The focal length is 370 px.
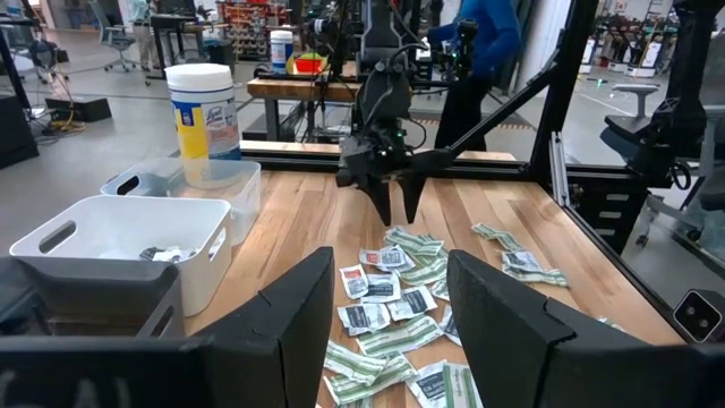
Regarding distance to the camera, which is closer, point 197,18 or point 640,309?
point 640,309

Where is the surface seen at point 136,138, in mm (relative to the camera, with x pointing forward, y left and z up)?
(3353, 2103, 631)

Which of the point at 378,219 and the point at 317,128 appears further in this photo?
the point at 317,128

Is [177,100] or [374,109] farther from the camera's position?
[177,100]

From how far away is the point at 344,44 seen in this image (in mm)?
1717

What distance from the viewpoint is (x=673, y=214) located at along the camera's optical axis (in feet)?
7.18

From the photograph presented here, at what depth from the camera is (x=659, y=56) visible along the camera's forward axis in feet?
15.45

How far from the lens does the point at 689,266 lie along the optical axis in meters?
1.98

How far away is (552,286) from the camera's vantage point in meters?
0.47

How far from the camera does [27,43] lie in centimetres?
428.0

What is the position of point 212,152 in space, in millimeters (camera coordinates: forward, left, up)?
(654, 272, 98)

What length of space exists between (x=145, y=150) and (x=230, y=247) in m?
3.17

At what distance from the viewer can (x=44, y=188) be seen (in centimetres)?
244.3

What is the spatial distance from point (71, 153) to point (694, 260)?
4.45 m

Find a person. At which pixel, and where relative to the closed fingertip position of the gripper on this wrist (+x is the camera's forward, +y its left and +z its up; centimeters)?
[476,57], offset (161.7, -51.8, 72.8)

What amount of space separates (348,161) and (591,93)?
5.61m

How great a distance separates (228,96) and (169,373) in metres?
0.68

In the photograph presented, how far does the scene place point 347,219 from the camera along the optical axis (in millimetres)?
609
